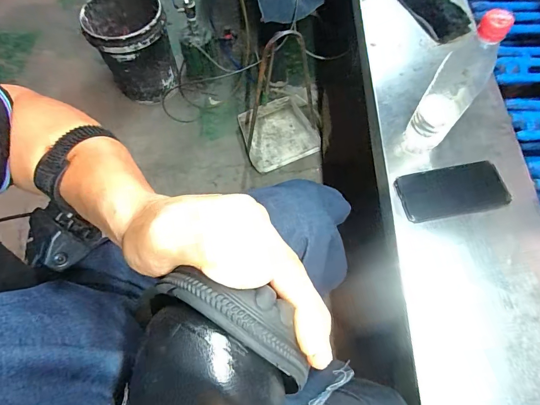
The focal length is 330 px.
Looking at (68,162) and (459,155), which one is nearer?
(68,162)

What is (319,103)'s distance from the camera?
5.001ft

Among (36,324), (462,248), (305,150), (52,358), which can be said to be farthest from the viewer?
(305,150)

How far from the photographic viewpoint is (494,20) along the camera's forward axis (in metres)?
0.38

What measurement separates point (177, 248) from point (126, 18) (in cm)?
177.2

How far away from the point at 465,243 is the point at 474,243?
0.01 meters

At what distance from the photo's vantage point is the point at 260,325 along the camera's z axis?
149mm

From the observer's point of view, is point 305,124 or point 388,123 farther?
point 305,124

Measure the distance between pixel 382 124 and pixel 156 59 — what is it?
1.31 metres

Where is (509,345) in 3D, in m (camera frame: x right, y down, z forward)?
(0.322, 0.192, 0.451)

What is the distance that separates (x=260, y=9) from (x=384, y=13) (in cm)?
87.6

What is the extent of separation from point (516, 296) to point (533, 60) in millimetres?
555

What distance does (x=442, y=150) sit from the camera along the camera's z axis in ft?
1.93

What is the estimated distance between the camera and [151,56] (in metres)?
1.54

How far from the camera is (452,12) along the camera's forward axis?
726 millimetres

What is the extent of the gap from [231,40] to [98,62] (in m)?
0.81

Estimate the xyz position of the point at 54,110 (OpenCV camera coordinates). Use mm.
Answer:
(-190, -81, 291)

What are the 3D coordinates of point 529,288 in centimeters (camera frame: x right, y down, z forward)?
(37.4, 12.4, 48.3)

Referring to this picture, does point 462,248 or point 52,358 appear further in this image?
point 462,248

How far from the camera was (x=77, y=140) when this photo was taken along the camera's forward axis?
0.27 m

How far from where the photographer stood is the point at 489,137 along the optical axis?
59.8cm

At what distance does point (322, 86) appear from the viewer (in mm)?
1488

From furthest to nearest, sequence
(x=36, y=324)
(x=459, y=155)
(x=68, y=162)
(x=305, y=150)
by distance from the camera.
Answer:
1. (x=305, y=150)
2. (x=459, y=155)
3. (x=68, y=162)
4. (x=36, y=324)
